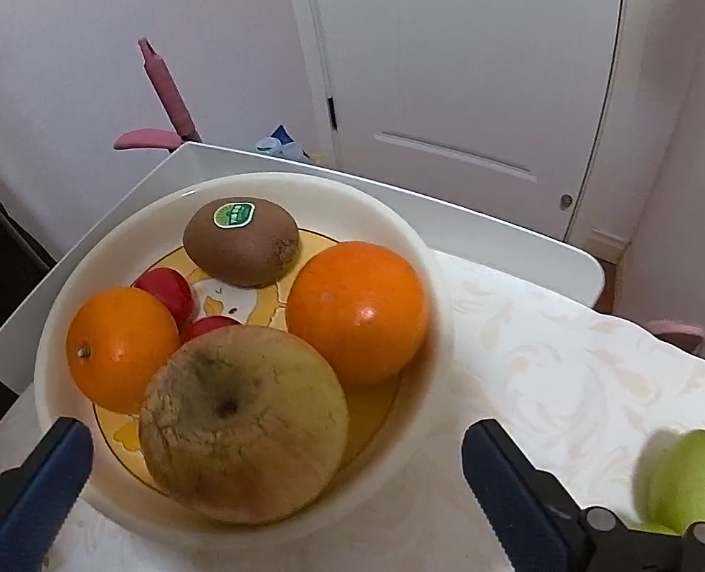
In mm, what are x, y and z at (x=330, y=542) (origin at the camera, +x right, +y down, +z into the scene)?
(-5, 102, 154)

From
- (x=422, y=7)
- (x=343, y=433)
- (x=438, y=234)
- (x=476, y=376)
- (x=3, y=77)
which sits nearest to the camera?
(x=343, y=433)

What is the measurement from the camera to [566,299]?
0.21m

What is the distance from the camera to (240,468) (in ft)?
0.38

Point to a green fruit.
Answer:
(700, 481)

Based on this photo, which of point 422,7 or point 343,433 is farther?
point 422,7

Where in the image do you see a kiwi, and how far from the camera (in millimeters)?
(241,242), 206 millimeters

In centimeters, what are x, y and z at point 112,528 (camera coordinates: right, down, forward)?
(-10.4, 11.1, 15.5)

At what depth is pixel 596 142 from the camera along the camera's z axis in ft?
3.04

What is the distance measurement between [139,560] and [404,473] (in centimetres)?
12.1

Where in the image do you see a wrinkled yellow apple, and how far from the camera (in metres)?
(244, 427), 0.120 metres

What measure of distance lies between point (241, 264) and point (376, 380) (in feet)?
0.29

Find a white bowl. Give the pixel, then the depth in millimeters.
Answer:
[58, 384], 171 millimeters

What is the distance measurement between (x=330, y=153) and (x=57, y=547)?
1.33 m

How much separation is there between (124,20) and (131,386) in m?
0.72

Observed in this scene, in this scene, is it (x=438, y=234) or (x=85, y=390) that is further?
(x=438, y=234)

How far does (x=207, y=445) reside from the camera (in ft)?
0.39

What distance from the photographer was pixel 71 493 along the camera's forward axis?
78mm

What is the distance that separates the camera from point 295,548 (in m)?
0.15

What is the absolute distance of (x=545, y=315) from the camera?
212 mm

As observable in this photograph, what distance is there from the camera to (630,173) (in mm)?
928
